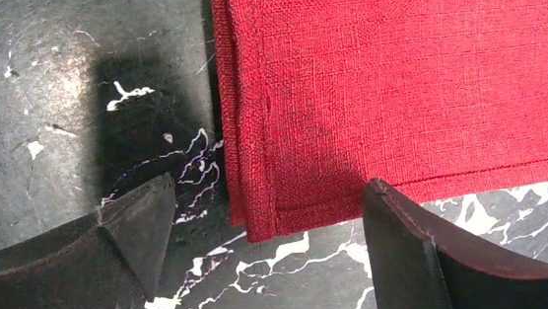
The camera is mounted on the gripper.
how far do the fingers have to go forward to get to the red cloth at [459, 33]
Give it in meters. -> 0.046
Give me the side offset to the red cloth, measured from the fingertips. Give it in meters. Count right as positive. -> +0.072
